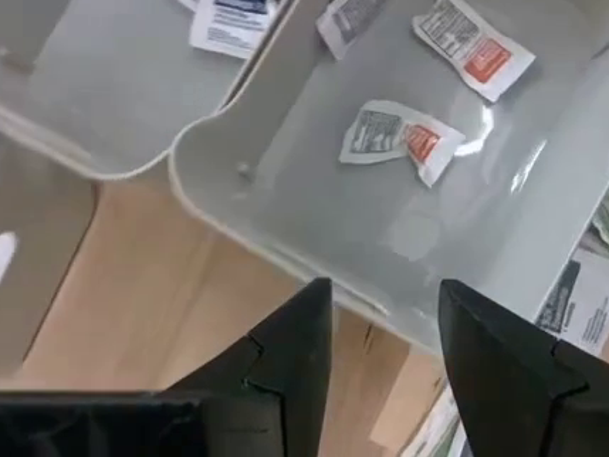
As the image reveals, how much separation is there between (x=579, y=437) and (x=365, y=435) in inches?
7.49

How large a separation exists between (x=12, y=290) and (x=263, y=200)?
0.386 ft

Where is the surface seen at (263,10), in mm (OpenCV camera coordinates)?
(-20, -110, 234)

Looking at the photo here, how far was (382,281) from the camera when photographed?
225 millimetres

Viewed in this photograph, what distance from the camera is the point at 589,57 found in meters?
0.223

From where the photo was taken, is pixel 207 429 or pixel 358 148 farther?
pixel 358 148

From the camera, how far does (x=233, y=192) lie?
217 millimetres

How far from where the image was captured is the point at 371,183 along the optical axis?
232 millimetres

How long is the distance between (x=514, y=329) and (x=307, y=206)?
0.165 m

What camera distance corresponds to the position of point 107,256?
0.250m

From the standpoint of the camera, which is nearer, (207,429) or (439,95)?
(207,429)

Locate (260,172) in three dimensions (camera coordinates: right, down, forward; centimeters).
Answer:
(-2.2, -2.9, 23.8)

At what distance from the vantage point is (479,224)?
0.224 m

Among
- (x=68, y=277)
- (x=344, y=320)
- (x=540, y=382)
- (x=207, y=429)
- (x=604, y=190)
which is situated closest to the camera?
(x=207, y=429)

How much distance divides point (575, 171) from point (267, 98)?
0.136 m

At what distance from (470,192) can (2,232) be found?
0.675ft

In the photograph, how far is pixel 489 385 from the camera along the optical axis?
7.5cm

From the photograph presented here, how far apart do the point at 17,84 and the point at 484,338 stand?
0.262 m

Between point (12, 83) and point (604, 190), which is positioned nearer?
point (604, 190)

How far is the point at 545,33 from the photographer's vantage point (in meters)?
0.227

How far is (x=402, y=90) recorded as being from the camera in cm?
23.5

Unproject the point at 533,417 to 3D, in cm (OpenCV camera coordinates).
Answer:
(3.2, 2.7, 6.2)

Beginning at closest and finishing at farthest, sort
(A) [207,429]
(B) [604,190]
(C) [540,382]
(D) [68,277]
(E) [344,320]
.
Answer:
(A) [207,429]
(C) [540,382]
(B) [604,190]
(E) [344,320]
(D) [68,277]
